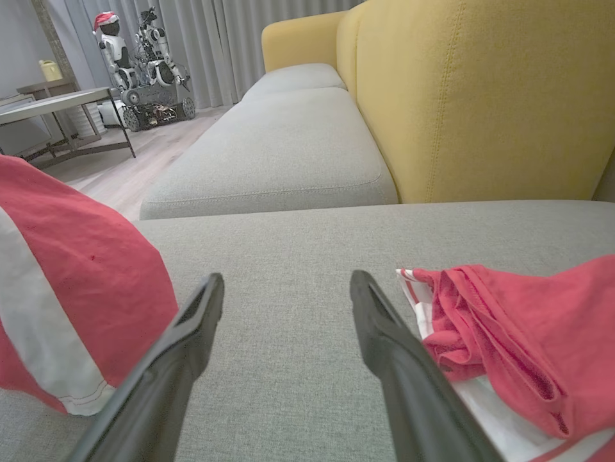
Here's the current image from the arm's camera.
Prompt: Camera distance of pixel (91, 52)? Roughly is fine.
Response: around 3.41 m

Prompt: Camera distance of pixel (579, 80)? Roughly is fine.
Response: around 0.47 m

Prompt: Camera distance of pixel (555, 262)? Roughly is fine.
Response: around 0.31 m

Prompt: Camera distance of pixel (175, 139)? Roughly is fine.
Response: around 2.58 m

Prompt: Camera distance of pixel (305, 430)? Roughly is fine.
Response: around 0.19 m

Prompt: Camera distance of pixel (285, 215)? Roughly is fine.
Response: around 0.45 m

